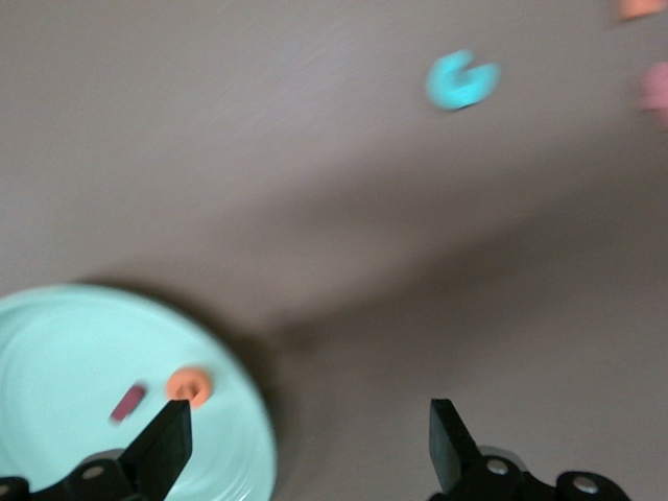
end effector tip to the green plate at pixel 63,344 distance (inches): 6.5
